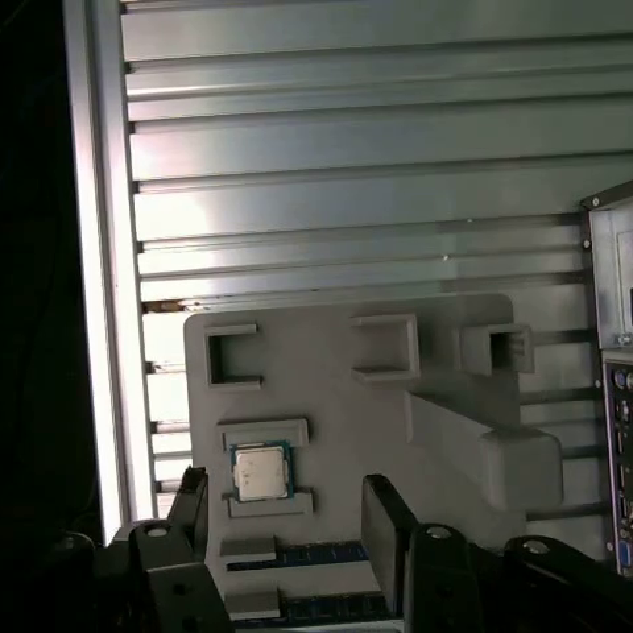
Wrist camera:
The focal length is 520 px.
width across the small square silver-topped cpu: 3.5 centimetres
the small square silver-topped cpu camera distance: 33.0 centimetres
